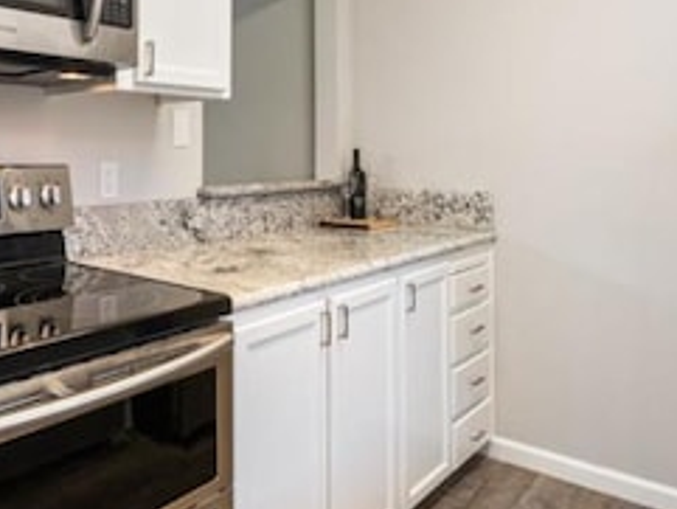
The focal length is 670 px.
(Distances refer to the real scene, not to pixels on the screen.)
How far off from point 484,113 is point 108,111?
5.35ft

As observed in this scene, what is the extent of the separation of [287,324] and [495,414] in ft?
5.32

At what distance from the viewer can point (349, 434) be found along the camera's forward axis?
6.78 ft

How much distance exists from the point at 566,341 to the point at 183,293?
1.89m

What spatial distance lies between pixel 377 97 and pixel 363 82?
100mm

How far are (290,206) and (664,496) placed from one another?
1596mm

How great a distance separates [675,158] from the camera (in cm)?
268

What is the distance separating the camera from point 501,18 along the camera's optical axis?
113 inches

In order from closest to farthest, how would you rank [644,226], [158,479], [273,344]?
[158,479], [273,344], [644,226]

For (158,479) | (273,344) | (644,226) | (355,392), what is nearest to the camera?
(158,479)

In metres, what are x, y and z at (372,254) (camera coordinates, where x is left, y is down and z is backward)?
(-0.07, -0.02, -2.25)

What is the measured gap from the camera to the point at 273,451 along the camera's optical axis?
1.74 metres

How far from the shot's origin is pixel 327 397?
1943mm

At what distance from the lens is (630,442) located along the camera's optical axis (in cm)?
291

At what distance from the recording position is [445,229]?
119 inches

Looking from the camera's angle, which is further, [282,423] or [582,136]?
[582,136]

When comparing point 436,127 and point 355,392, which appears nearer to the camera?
point 355,392

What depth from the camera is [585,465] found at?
2.99 meters

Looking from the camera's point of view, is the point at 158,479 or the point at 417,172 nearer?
the point at 158,479

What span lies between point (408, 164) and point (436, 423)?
1101 mm

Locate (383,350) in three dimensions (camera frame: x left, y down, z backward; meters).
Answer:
(-0.09, 0.27, -2.22)

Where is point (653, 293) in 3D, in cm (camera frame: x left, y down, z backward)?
(-102, 9, -280)

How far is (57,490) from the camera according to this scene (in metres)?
1.12
